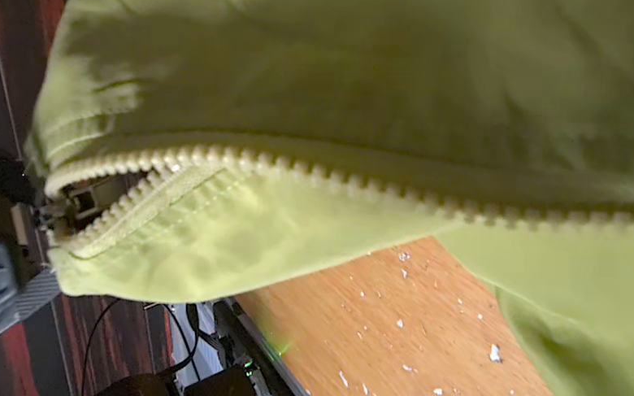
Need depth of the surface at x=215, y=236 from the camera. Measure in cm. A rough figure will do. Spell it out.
Sixteen centimetres.
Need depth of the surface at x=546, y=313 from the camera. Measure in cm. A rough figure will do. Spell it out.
Twenty-one centimetres.
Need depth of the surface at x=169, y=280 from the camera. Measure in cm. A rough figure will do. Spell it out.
Eighteen centimetres.
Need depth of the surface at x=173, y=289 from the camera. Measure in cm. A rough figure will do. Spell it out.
Eighteen centimetres.
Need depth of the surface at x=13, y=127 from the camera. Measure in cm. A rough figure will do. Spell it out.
Fifty-nine centimetres.
